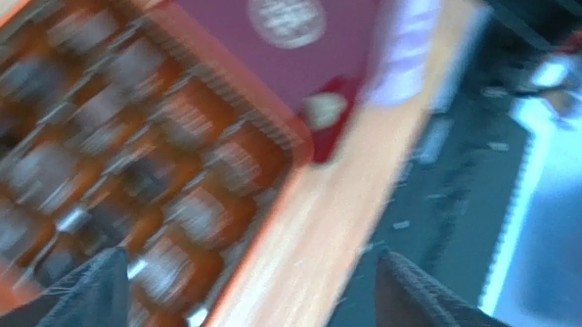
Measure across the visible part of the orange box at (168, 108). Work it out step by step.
True size: about 18.3 cm
Endpoints: (24, 1), (284, 194)
Apparent size = sqrt((284 - 24)^2 + (194 - 1)^2) = 324 px
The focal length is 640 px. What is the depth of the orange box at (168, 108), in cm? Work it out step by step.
Depth = focal length * true size / apparent size = 640 * 18.3 / 324 = 36.1 cm
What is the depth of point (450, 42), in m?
0.599
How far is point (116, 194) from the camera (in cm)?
36.3
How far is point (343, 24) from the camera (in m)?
0.535
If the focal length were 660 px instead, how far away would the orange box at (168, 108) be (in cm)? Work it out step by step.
Depth = focal length * true size / apparent size = 660 * 18.3 / 324 = 37.3 cm
